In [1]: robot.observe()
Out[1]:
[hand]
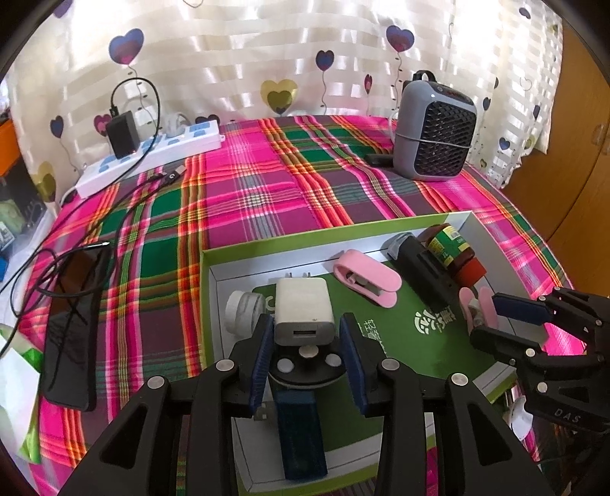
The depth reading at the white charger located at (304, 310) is 12.6 cm.
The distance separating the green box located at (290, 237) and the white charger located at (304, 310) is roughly 5.0 cm.
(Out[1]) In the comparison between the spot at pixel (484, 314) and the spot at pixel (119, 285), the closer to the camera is the spot at pixel (484, 314).
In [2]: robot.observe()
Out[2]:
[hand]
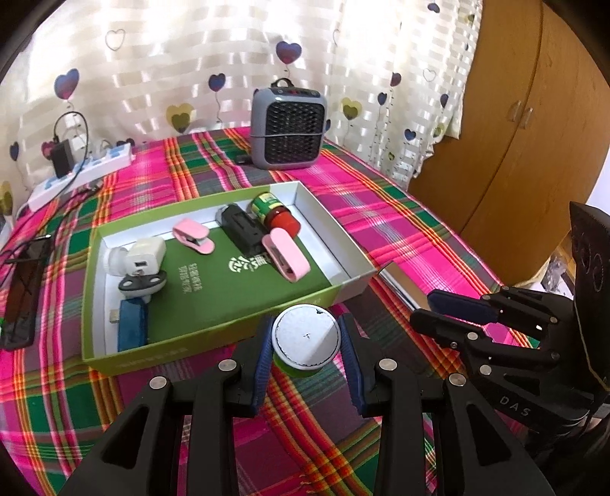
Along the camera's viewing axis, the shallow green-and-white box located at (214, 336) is 14.2 cm out.
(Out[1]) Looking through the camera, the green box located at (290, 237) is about 15.2 cm away.
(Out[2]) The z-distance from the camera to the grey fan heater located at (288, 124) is 29.7 cm.
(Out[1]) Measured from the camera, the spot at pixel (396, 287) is 14.2 cm away.
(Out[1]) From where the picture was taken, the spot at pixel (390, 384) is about 6.9 cm away.
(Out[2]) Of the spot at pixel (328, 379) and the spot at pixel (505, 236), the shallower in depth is the spot at pixel (328, 379).
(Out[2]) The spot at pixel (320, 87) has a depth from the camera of 47.9 cm.
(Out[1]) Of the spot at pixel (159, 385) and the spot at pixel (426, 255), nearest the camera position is the spot at pixel (159, 385).
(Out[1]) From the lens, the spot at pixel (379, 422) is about 11.0 cm away.
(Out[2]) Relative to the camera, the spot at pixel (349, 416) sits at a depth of 14.0 cm.
